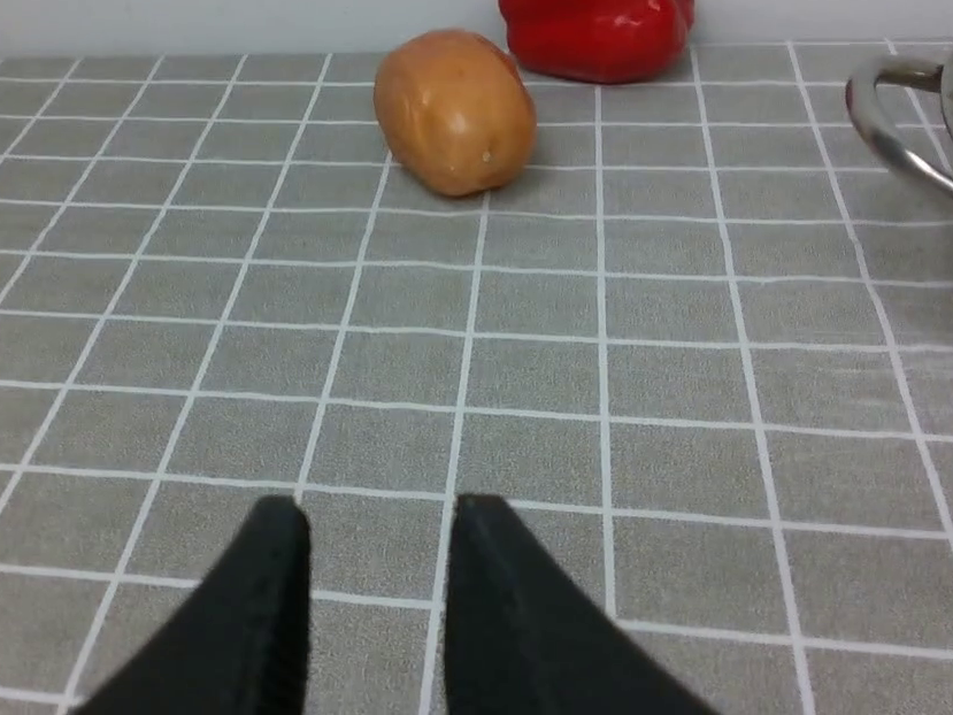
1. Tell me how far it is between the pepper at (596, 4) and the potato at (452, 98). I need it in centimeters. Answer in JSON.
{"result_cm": 11.4}
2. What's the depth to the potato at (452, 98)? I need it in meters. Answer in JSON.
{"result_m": 0.409}
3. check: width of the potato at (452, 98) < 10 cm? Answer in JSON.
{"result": true}
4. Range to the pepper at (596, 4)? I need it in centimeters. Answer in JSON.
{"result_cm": 47.7}
